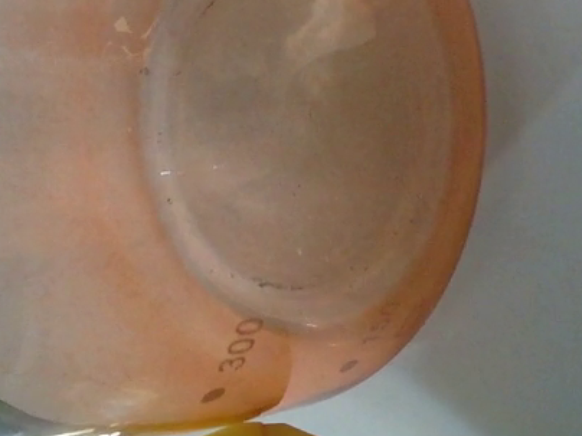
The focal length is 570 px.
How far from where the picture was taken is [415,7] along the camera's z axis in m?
0.103

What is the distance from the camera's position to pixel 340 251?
0.118 meters

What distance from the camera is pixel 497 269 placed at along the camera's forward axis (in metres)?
0.093

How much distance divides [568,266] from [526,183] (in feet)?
0.046

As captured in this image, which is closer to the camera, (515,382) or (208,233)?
(515,382)

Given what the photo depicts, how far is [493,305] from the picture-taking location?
3.72 inches

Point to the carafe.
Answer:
[275,194]

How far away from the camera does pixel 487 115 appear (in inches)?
3.57

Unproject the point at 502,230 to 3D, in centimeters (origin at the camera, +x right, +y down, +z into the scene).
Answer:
(3.3, 0.2, 9.2)

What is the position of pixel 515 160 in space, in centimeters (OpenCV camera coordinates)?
(3.4, -0.9, 8.9)

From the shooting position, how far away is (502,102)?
89 millimetres

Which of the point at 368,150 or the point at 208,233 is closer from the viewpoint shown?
the point at 368,150

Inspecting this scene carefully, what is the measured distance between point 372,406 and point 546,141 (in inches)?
2.38

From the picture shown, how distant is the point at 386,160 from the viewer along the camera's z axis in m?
0.109

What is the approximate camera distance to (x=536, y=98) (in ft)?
0.282

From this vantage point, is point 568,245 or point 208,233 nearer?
point 568,245

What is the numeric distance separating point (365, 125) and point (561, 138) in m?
0.037

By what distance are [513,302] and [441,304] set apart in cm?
1.3
